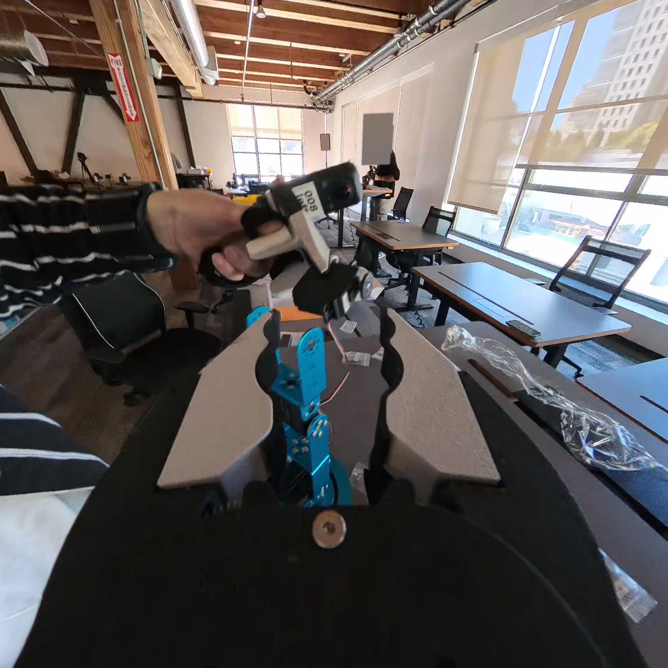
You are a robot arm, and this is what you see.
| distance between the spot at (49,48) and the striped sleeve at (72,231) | 7.91 m |
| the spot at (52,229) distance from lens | 0.28 m |
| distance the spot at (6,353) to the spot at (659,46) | 6.11 m |
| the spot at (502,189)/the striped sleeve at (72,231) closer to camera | The striped sleeve at (72,231) |
